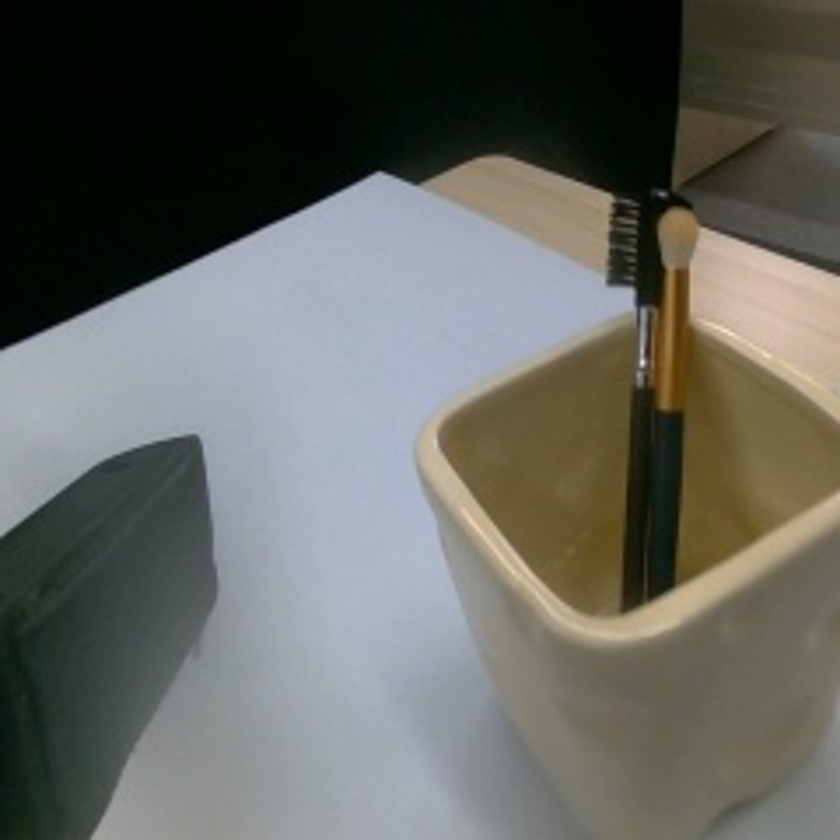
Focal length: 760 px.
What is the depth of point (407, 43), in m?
0.879
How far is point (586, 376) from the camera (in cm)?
19.6
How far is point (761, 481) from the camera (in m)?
0.191
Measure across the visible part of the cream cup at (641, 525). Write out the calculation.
True size: about 12.1 cm
Edges: (510, 376), (825, 734)
Size in pixels = sqrt((825 - 510)^2 + (734 - 376)^2) = 477 px
